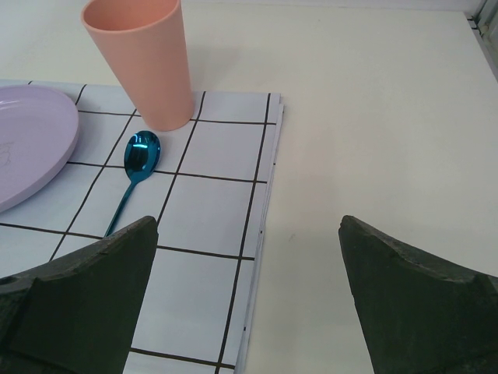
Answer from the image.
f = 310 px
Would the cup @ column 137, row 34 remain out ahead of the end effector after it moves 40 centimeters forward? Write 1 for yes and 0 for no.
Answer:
0
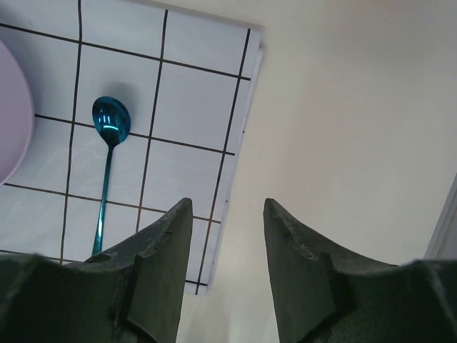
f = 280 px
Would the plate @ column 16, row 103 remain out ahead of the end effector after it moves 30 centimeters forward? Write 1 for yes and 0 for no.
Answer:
0
